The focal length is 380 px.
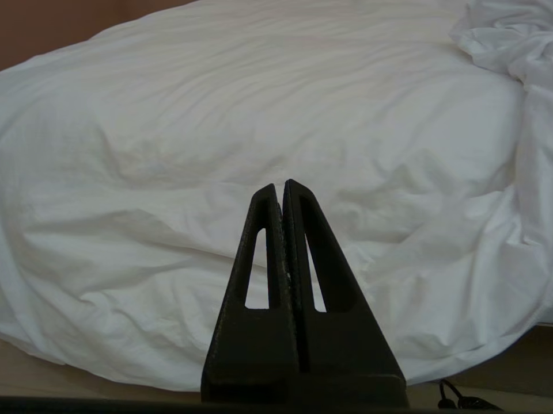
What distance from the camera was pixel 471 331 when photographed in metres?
0.370

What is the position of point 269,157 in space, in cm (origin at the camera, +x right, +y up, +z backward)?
(-0.9, 6.5, -48.6)

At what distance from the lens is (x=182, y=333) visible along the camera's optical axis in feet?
1.560

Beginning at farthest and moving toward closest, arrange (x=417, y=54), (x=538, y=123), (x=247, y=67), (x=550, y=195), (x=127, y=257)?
(x=417, y=54) > (x=247, y=67) > (x=127, y=257) > (x=538, y=123) > (x=550, y=195)

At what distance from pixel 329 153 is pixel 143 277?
308 mm

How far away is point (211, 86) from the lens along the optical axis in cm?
57.8

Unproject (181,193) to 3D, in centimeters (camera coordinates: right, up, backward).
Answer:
(-12.9, 1.8, -49.7)

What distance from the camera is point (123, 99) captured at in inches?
21.40

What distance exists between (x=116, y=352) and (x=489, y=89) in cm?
63.6

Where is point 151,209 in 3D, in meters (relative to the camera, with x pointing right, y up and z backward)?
(-0.172, -0.003, -0.504)

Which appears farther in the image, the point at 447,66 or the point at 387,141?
the point at 447,66

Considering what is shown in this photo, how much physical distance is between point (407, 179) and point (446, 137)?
7.5cm

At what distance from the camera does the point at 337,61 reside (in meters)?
0.684

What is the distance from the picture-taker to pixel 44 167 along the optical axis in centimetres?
51.8

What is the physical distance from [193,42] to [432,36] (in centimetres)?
54.8

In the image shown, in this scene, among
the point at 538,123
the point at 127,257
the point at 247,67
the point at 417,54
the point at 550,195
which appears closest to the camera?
the point at 550,195

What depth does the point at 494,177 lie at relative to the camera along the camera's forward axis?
1.543ft

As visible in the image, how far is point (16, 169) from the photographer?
525 millimetres

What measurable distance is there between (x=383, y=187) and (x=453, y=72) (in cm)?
28.0

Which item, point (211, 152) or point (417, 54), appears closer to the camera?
point (211, 152)

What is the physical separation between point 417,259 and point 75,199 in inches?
18.55

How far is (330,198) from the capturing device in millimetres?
478

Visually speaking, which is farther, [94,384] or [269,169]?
[94,384]
